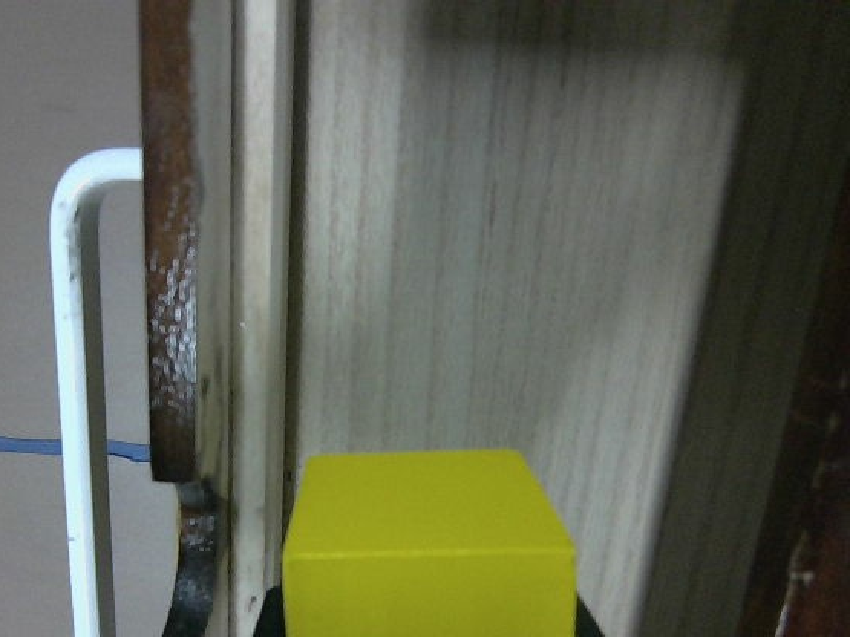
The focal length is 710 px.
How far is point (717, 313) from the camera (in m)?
0.205
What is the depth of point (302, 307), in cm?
20.3
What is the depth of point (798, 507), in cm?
12.9
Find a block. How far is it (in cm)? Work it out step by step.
Position in the image: (429, 559)
Opposite edges: (285, 592), (575, 592)
Span in pixels = 575 − 285 = 290 px
Physical span ≈ 5.1 cm
Depth = focal length × physical span / span in pixels = 710 × 5.1 / 290 = 12.5 cm
